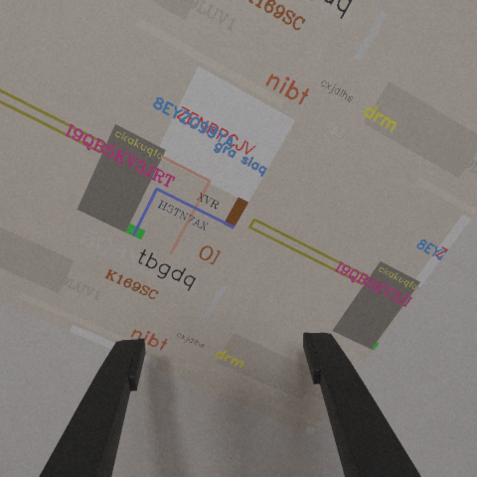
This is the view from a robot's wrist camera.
Straight-line distance, gripper fingertips to pixel (x=422, y=190)? Use a full sentence.
The gap from the gripper tips to pixel (x=422, y=190) is around 8.3 cm.
Which way must you shift to be aligned with pixel (x=390, y=181): left or right? Tell me briefly.
Relative to my fingers, pixel (x=390, y=181) is on my right.
In gripper coordinates, how is pixel (x=382, y=381) offset from the fingertips? Use a full sentence.
The arm brings its fingertips to pixel (x=382, y=381) by translating the gripper 6.2 cm to the right, 3.9 cm down and 3.0 cm forward.
Would the gripper still be short of pixel (x=390, y=181) after advancing 2 cm in the direction it points? Write 1 for yes and 0 for no.
1
Would you say the end effector should go up or down, in its camera view, to point directly at pixel (x=390, y=181)? Use a full sentence.
In this camera frame, the fingers aim at pixel (x=390, y=181) once they move up.
